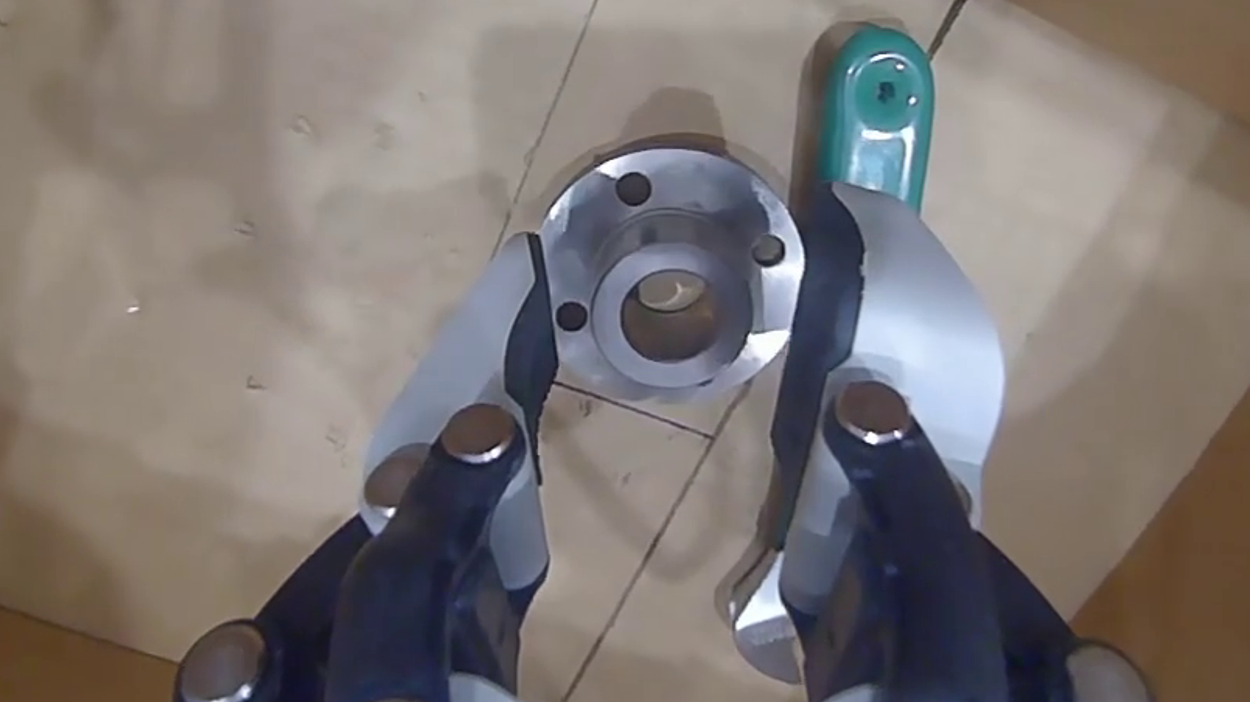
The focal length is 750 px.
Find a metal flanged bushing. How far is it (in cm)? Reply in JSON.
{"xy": [673, 255], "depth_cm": 13.6}
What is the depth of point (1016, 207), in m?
0.15
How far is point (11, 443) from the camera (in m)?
0.16
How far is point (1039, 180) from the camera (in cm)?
15.3
